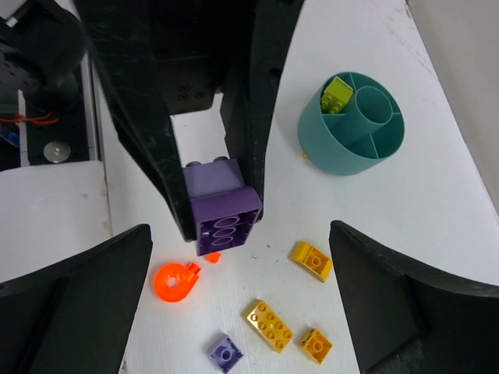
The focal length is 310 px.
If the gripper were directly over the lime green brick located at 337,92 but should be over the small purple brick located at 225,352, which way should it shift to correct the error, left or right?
Left.

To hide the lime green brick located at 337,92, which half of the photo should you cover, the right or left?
Right.

